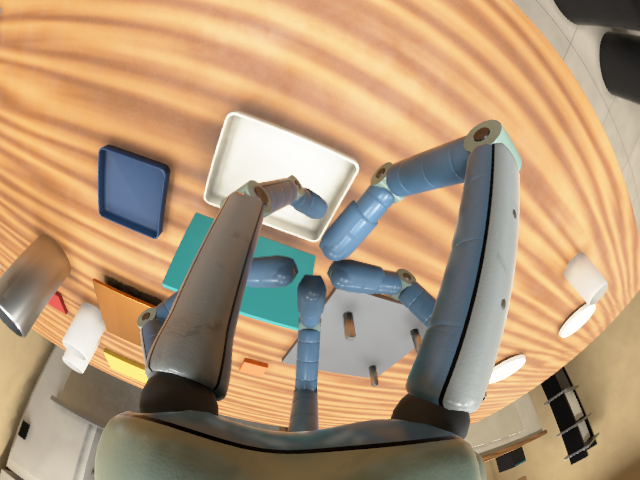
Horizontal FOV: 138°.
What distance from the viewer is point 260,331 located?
506 mm

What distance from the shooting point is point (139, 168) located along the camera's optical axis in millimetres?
300

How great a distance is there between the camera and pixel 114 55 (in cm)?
20.7

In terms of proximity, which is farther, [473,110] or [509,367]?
[509,367]

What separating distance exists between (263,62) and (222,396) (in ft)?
1.00

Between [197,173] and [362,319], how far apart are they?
1.208ft

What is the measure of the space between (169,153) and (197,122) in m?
0.06

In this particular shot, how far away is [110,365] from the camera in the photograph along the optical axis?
25.32 inches

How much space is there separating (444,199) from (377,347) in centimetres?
34.8

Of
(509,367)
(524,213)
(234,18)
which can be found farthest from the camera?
(509,367)

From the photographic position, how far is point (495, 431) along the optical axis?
5.722 ft

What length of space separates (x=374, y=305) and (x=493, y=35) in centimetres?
45.5

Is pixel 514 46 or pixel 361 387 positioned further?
pixel 361 387

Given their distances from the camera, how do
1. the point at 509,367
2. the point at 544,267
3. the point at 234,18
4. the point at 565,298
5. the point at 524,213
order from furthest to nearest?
the point at 509,367 > the point at 565,298 > the point at 544,267 > the point at 524,213 > the point at 234,18

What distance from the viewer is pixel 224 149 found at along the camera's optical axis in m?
0.29

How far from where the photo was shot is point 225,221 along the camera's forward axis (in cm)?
7.1

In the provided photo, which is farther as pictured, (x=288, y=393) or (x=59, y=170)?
(x=288, y=393)

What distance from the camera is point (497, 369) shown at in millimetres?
666

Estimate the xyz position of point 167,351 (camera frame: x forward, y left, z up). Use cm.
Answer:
(3.8, 2.6, -1.9)

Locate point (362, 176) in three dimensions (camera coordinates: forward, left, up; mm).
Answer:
(325, -54, 80)

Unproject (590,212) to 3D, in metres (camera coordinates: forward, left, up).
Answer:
(0.354, -0.580, 0.059)

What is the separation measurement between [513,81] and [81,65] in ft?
1.93

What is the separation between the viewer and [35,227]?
0.34 m
